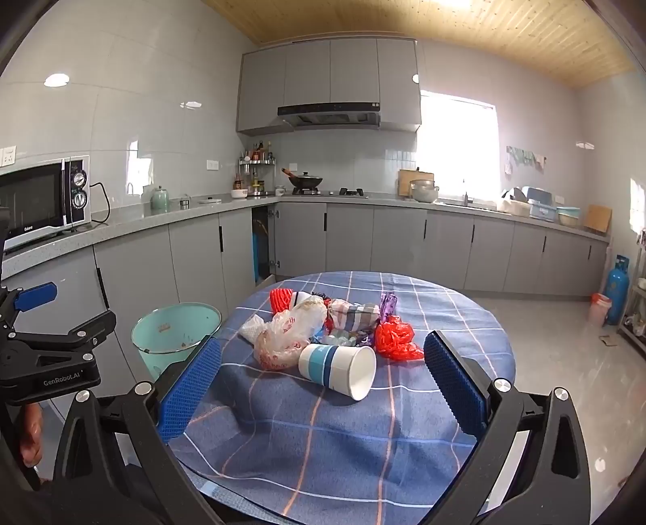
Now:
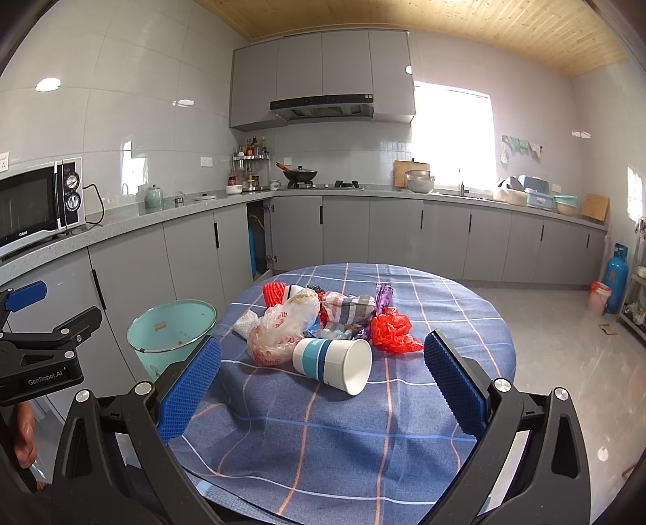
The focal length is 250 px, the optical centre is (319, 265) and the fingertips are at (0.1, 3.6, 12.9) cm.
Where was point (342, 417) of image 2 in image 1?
[346, 422]
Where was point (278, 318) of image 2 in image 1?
[286, 324]
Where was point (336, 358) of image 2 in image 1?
[342, 364]
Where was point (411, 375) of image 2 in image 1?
[413, 382]
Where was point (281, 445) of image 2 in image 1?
[286, 448]
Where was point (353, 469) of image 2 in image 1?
[355, 473]
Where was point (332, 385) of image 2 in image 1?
[337, 390]
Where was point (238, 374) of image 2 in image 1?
[244, 377]
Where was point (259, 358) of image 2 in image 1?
[266, 362]
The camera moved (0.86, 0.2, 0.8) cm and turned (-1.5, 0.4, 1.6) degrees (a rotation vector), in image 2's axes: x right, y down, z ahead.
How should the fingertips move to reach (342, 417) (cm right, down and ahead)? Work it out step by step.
Same point in image 1: (346, 422)
Lens distortion: too large to triangulate
Depth ≈ 23.3 cm
Right of the camera ≈ 2.5 cm
Down from the camera ≈ 16.5 cm
Offset = (right, down, depth) − fingertips = (2.5, 16.5, 23.3) − (0.1, 3.6, 12.9) = (2.4, 12.9, 10.4) cm
Would closing now pinch that exact spot? no
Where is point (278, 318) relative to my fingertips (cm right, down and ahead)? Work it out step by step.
Same point in image 1: (286, 324)
Lens distortion: small
Without the rotation = (286, 324) rotated by (1.5, -0.4, -1.6) degrees = (286, 318)
Parallax in x = 286 − 278 = 8 px, too small to triangulate
Depth ≈ 31.7 cm
Right of the camera ≈ -5.3 cm
Down from the camera ≈ 7.0 cm
Offset = (right, down, depth) − fingertips = (-5.3, 7.0, 31.7) − (0.1, 3.6, 12.9) = (-5.4, 3.4, 18.8) cm
Would closing now pinch that exact spot? no
